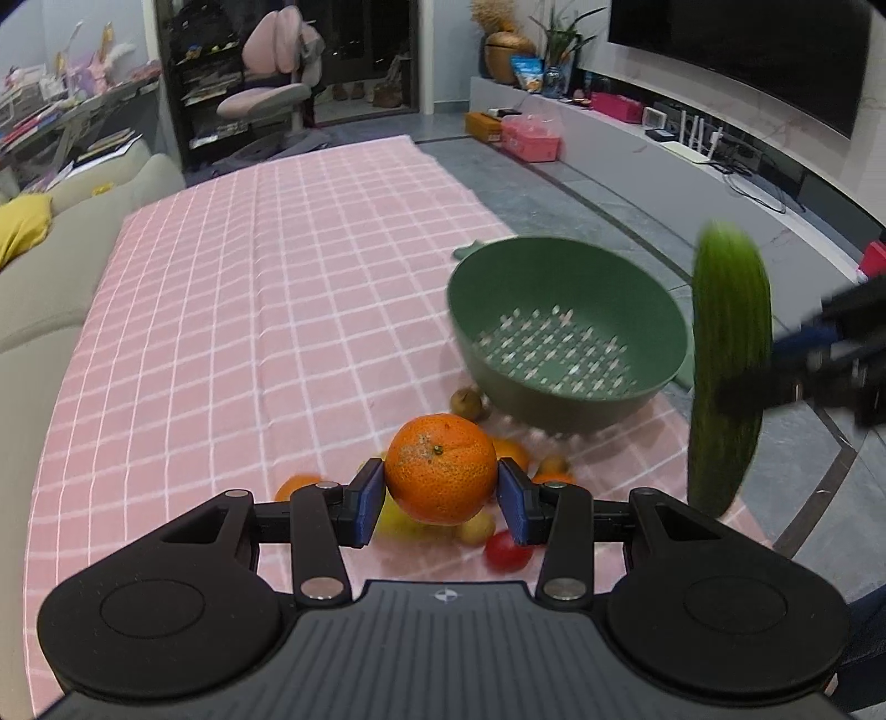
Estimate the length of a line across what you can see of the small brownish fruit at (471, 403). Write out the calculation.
Actual size ≈ 2.8 cm
Edge pixels: (451, 396), (484, 409)
Apparent size = √((484 - 451)² + (409 - 396)²) = 35 px
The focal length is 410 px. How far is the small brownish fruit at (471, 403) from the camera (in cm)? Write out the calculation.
Distance = focal length × actual size / apparent size = 410 × 2.8 / 35 = 32.8 cm
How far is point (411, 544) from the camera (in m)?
0.259
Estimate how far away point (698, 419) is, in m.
0.162
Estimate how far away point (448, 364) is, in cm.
37.0
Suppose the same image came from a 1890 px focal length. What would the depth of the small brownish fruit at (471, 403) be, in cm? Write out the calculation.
Distance = focal length × actual size / apparent size = 1890 × 2.8 / 35 = 151.2 cm
